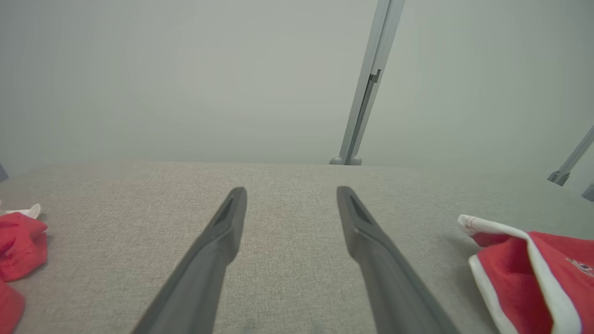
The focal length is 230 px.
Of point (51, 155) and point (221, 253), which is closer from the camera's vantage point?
point (221, 253)

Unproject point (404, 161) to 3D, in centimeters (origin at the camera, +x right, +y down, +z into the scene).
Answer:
(37.2, -5.4, 79.7)

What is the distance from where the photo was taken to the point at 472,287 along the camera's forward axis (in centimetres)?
20.9

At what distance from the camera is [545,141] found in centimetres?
84.7

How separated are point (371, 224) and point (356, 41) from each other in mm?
605

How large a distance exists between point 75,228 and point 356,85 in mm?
632

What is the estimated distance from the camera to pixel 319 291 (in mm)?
189

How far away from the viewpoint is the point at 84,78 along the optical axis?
492 mm

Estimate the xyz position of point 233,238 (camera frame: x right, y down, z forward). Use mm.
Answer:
(-23, 22, 81)

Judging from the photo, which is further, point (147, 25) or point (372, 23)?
point (372, 23)

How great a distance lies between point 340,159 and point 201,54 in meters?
0.482

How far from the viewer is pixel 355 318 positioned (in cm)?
17.4

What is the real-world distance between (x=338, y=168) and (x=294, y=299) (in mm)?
260

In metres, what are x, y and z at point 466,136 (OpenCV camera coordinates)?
(0.580, -0.140, 0.776)

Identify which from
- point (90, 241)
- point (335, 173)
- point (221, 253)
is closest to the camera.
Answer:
point (221, 253)

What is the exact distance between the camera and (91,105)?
1.725 feet

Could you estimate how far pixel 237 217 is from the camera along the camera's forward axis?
88 mm

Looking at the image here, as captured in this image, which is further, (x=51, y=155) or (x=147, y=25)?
(x=51, y=155)

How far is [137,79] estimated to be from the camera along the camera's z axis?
51.6 centimetres

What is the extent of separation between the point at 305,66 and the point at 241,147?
11.00 inches

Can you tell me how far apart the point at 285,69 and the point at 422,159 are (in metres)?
0.566

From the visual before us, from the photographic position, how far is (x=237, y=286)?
18.5cm

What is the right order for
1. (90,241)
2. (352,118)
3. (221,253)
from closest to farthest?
(221,253) < (90,241) < (352,118)
